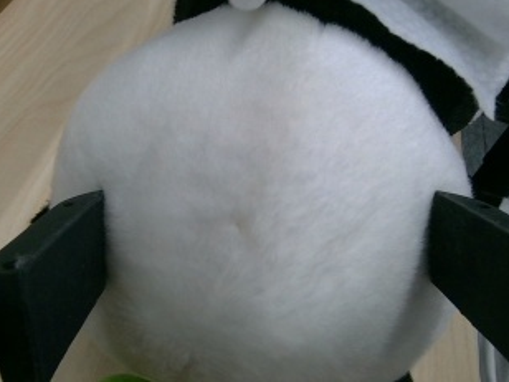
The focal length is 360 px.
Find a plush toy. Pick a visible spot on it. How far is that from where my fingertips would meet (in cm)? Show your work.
Where the fingertips would meet: at (266, 207), depth ≈ 11.4 cm
Plush toy: at (256, 138), depth ≈ 7.3 cm
Ahead = object depth - fingertip depth = 7.3 - 11.4 = -4.1 cm
Right of the fingertips ≈ -0.5 cm
Down from the fingertips ≈ -1.7 cm
Distance = sqrt(ahead^2 + right^2 + down^2) = sqrt((-4.1)^2 + (-0.5)^2 + (-1.7)^2) = 4.5 cm
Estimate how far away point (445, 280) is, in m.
0.078
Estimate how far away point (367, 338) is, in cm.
7.5
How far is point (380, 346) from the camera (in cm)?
7.7
